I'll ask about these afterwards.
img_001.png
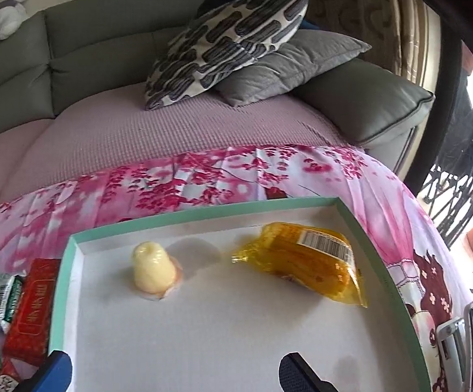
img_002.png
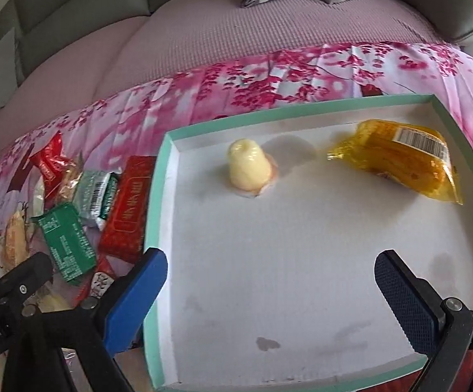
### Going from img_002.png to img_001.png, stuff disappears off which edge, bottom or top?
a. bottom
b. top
a.

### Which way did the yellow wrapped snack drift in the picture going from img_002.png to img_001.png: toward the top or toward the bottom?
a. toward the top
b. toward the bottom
b.

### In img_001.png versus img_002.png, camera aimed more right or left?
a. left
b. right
b.

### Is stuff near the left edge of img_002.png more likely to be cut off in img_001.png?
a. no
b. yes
b.

